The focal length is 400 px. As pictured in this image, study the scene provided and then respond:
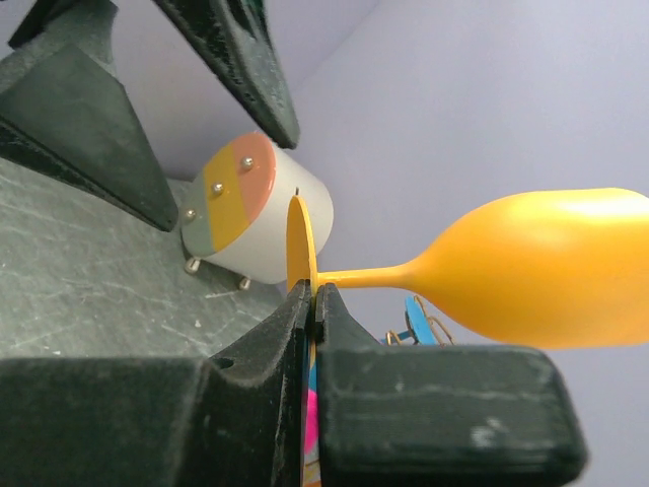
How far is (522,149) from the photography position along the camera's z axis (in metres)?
0.692

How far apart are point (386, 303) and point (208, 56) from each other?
2.415ft

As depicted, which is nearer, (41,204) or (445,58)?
(41,204)

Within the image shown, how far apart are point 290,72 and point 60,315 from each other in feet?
1.971

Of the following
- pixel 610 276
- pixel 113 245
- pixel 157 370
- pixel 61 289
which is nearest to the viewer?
pixel 157 370

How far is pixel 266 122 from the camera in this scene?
0.125 m

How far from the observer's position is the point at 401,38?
776 millimetres

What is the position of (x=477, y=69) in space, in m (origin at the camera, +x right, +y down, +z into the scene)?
(0.264, -0.311, 0.720)

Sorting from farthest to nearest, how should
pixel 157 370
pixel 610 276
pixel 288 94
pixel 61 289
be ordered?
pixel 61 289
pixel 610 276
pixel 288 94
pixel 157 370

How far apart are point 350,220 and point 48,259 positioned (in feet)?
1.723

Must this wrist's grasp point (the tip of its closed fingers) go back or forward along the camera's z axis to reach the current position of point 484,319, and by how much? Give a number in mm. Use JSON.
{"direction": "forward", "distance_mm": 28}

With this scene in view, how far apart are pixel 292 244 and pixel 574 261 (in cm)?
12.1

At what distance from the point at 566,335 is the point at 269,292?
29.35 inches

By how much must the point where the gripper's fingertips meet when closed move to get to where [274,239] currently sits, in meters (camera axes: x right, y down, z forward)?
(-0.094, -0.018, 0.521)

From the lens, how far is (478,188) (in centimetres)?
72.8

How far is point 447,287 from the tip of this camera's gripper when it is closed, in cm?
6.1

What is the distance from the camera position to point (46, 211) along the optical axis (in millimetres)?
560

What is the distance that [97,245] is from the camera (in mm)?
595

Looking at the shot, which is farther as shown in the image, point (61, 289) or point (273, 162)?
point (273, 162)

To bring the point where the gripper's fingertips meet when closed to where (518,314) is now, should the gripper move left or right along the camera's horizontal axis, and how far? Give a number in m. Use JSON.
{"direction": "right", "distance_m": 0.083}

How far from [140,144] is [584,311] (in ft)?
0.645

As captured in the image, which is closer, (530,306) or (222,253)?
(530,306)

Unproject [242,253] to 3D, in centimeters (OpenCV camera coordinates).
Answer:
(-14.9, 2.1, 66.8)

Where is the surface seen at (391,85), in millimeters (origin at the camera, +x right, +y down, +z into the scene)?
(118, -307, 787)

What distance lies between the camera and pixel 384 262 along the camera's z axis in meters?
0.809

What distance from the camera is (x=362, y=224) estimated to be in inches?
32.56

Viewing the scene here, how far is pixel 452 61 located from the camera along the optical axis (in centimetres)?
73.7
